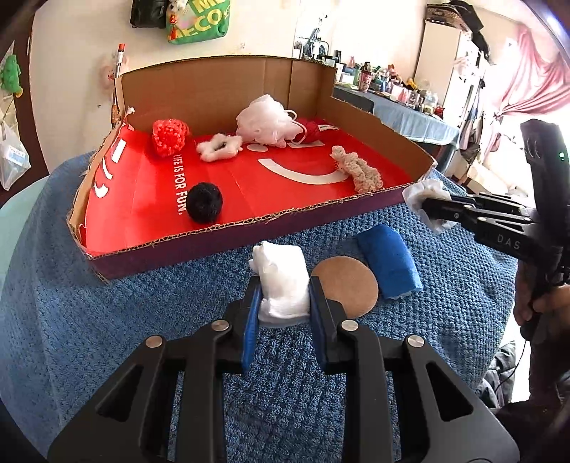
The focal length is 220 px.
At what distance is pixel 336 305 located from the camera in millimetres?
93

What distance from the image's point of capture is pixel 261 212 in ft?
0.672

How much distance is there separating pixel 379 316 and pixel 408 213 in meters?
0.154

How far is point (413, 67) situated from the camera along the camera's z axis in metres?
1.420

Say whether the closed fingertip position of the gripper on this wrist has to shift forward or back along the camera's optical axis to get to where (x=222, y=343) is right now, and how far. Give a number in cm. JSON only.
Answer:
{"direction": "back", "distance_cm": 5.9}

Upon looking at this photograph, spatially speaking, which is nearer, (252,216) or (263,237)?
(263,237)

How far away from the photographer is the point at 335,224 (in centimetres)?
21.0

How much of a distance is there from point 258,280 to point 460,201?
197 millimetres

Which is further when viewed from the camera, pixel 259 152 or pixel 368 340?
pixel 259 152

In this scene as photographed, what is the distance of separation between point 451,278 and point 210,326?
0.741 ft

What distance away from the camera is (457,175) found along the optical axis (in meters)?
1.890

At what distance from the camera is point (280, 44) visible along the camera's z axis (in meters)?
1.015

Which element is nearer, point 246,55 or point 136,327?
point 136,327

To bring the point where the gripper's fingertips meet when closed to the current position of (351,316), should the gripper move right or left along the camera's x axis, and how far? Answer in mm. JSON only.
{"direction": "right", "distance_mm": 47}

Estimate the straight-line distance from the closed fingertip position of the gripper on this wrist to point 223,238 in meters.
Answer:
0.053

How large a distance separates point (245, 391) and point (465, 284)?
229 mm

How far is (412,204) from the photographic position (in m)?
0.181

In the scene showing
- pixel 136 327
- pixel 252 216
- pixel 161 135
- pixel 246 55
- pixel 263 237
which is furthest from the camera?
pixel 246 55

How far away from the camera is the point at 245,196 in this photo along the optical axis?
219 mm

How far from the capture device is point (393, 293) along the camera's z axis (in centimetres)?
15.2

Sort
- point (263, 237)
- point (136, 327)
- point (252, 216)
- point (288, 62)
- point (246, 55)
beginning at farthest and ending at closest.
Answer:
1. point (288, 62)
2. point (246, 55)
3. point (252, 216)
4. point (263, 237)
5. point (136, 327)

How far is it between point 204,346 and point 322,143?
36.2 centimetres

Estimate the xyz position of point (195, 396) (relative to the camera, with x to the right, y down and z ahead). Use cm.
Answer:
(-2.4, 4.7, 4.4)

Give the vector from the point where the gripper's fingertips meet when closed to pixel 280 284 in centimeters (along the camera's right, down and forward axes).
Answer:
(-0.1, -0.7, -2.4)

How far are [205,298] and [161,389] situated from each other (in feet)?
0.311

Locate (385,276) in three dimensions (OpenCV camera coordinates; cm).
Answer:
(8.3, 4.0, 16.2)

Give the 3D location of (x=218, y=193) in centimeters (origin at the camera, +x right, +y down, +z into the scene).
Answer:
(-5.7, -3.0, 18.6)
